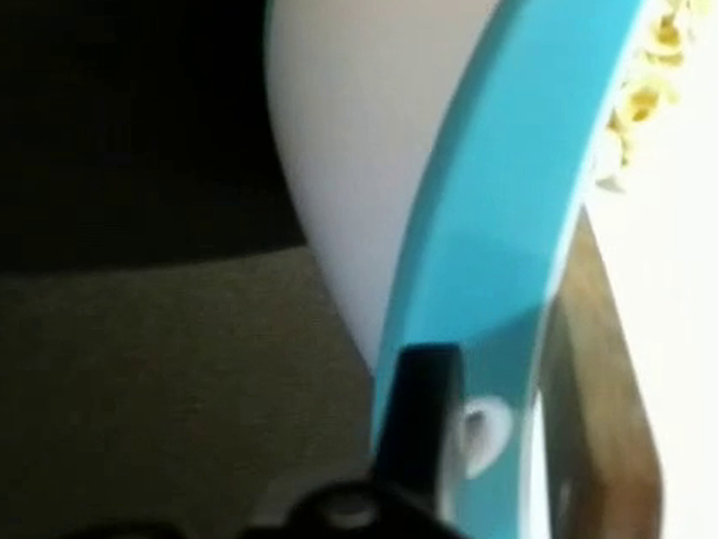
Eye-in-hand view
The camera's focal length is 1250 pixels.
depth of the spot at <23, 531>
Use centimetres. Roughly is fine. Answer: 35 centimetres.
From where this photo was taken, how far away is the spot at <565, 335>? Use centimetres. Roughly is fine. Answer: 19 centimetres.
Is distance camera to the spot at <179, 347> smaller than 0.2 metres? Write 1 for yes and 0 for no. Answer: 0
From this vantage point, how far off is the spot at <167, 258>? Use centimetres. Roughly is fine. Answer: 35 centimetres.
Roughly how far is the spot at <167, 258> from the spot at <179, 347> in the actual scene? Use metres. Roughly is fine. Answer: 0.03 metres.
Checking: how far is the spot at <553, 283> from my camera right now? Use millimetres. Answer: 182 millimetres.
